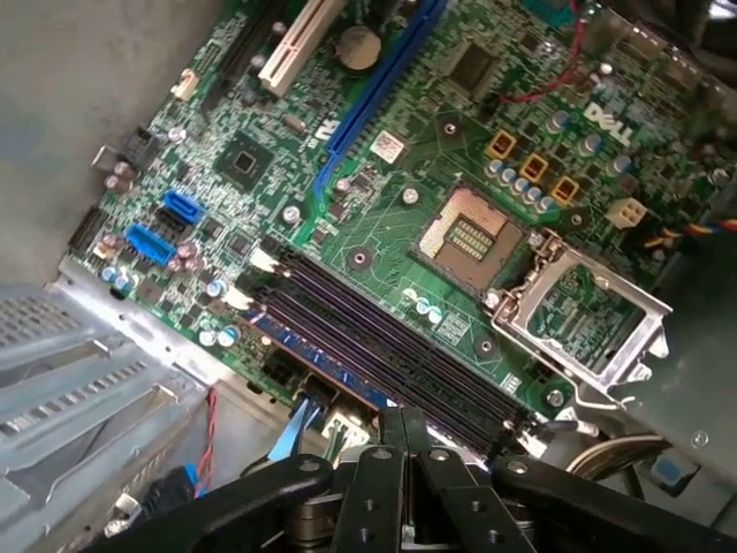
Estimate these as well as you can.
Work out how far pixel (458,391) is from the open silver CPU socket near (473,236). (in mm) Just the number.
75
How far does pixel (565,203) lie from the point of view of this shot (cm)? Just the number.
21.3
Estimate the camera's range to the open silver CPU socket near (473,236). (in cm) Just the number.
22.1
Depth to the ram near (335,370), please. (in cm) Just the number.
19.6
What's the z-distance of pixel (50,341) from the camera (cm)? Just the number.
18.8
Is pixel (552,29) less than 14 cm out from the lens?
No
